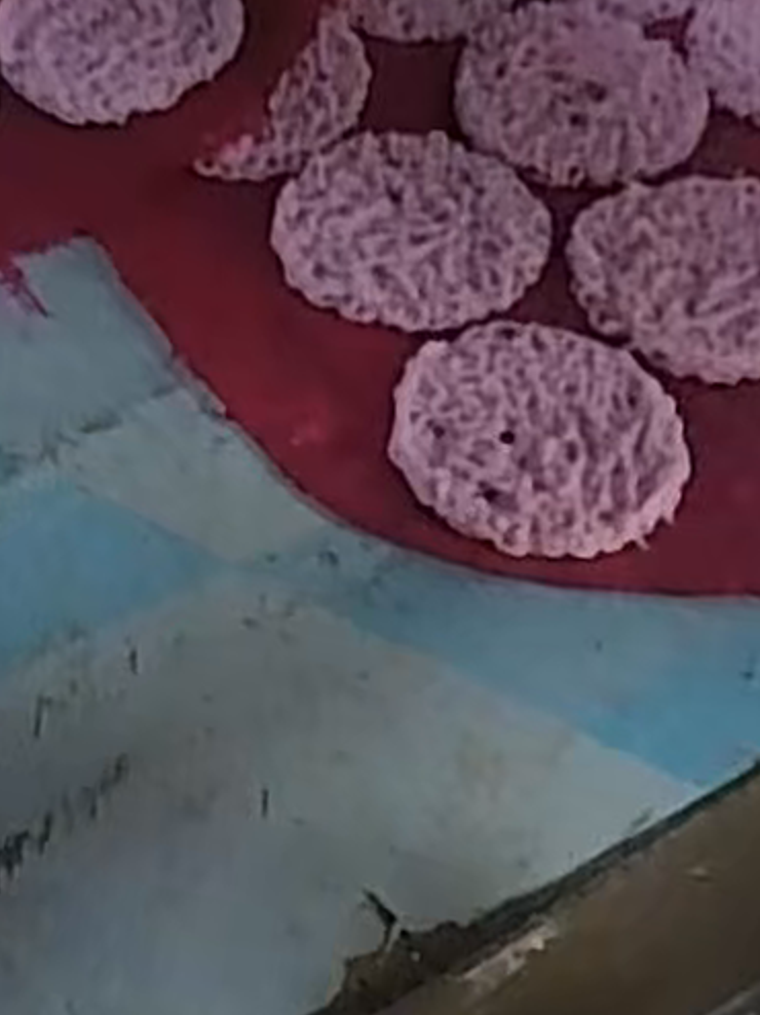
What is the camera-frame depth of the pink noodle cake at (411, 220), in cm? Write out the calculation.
Edges: (271, 231), (551, 231)
Physical size parallel to the image plane ≈ 8.4 cm
Size in the image = 551 − 271 = 280 px
Focal length ≈ 1600 px
Depth = focal length × physical size ÷ size in the image = 1600 × 8.4 ÷ 280 = 48.0 cm
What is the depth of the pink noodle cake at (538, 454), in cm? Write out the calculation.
Edges: (387, 449), (689, 449)
Physical size parallel to the image plane ≈ 8.2 cm
Size in the image = 689 − 387 = 302 px
Depth = focal length × physical size ÷ size in the image = 1600 × 8.2 ÷ 302 = 43.4 cm
